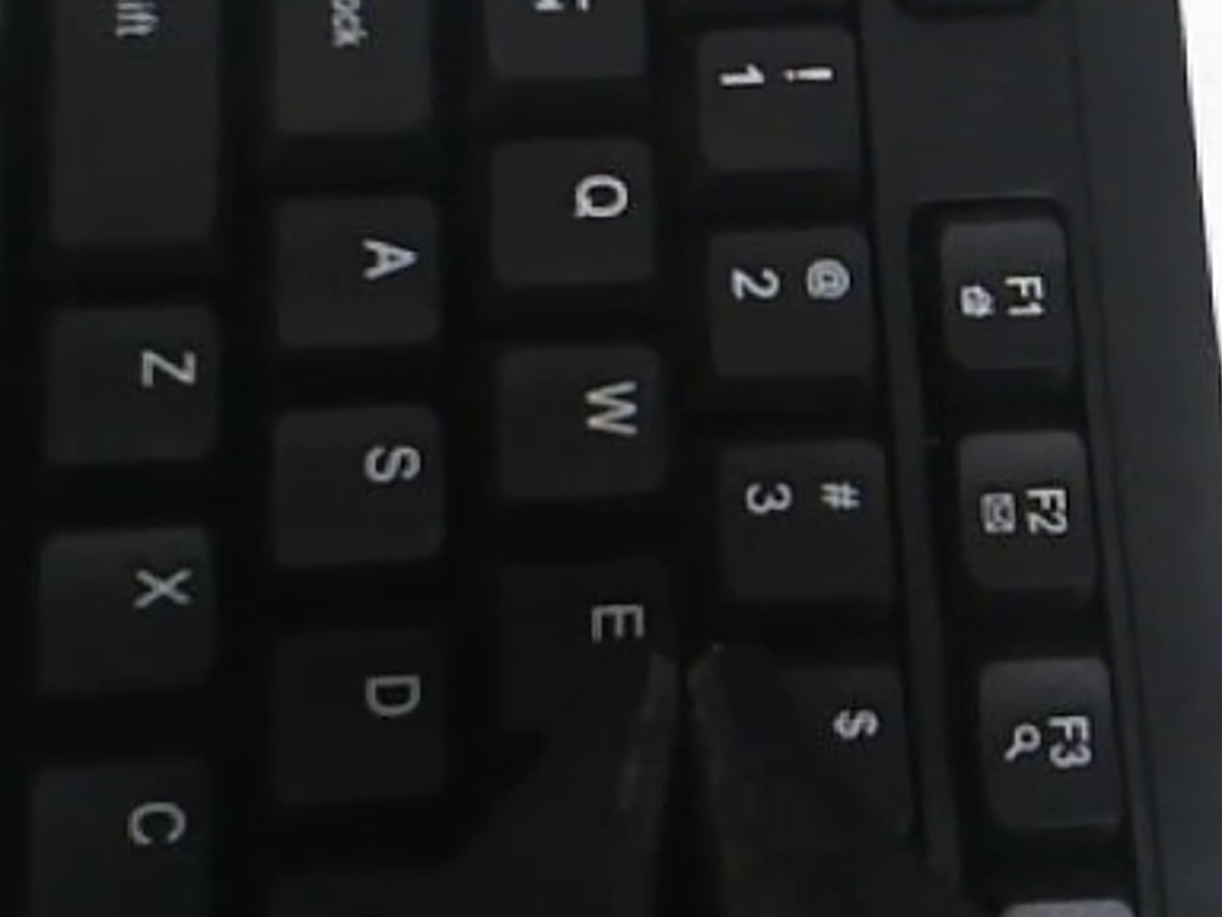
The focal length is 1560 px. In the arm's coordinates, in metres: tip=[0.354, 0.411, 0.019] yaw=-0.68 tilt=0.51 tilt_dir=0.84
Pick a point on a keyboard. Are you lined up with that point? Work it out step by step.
Keyboard: pixel (291, 288)
Spot straight below the gripper: (672, 834)
Error right in the image ≈ -0.034 m
Error up in the image ≈ 0.046 m
Image right, in the arm's axes = (cos(yaw), sin(yaw)) = (cos(-0.68), sin(-0.68)) = (0.778, -0.629)
Image up, in the arm's axes = (-sin(yaw), cos(yaw)) = (0.629, 0.778)
Move = error right × image right + error up × image up = -0.034 × (0.778, -0.629) + 0.046 × (0.629, 0.778) = (0.002, 0.057) m
Goal = tip + move = (0.354, 0.411) + (0.002, 0.057) = (0.356, 0.468) m
Length of the move = √(0.002² + 0.057²) = 0.057 m
Lined up (within 0.02 m)? 0.057 ≥ 0.02, so no
